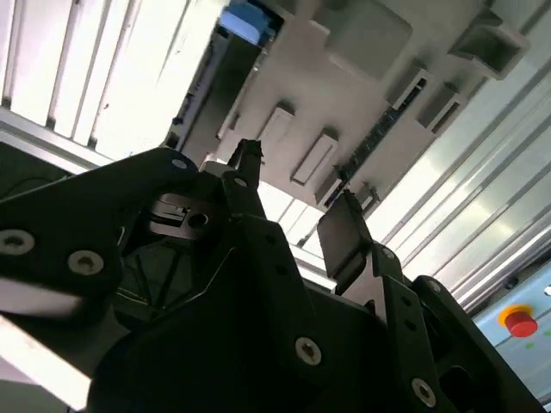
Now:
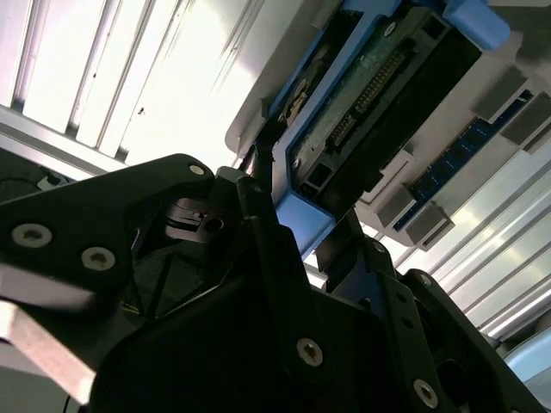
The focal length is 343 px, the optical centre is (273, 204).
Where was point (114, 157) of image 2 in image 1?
[87, 146]
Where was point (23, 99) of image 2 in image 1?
[10, 98]
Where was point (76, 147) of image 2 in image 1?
[55, 138]
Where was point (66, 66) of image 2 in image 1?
[42, 70]
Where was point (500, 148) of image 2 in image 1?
[419, 132]
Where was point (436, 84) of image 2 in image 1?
[236, 70]
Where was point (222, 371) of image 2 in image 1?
on the gripper
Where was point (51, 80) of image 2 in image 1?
[31, 82]
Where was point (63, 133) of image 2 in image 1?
[44, 126]
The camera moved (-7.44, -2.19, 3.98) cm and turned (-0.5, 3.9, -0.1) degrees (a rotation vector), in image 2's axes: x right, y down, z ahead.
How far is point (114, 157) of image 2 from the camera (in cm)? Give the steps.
In image 1: (87, 146)
Lens distortion: small
With the camera's turn undone = (87, 146) rotated by (0.5, -3.9, 0.1) degrees = (55, 140)
Parallax in x = 55 − 114 = -59 px
Pixels from centre = 55 − 273 = -218 px
Depth = (focal length × move right − pixels from centre × move ahead) ÷ parallax = (343 × (-7.44) − (-218) × 3.98) ÷ (-59) = (-2551.92 − (-867.64)) ÷ (-59) = -1684.28 ÷ (-59) = 28.5 cm
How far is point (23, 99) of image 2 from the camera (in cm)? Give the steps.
In image 1: (10, 98)
Lens distortion: small
With the camera's turn undone = (10, 98) rotated by (0.5, -3.9, 0.1) degrees = (-30, 88)
Parallax in x = -30 − 23 = -53 px
Pixels from centre = -30 − 273 = -303 px
Depth = (focal length × move right − pixels from centre × move ahead) ÷ parallax = (343 × (-7.44) − (-303) × 3.98) ÷ (-53) = (-2551.92 − (-1205.94)) ÷ (-53) = -1345.98 ÷ (-53) = 25.4 cm
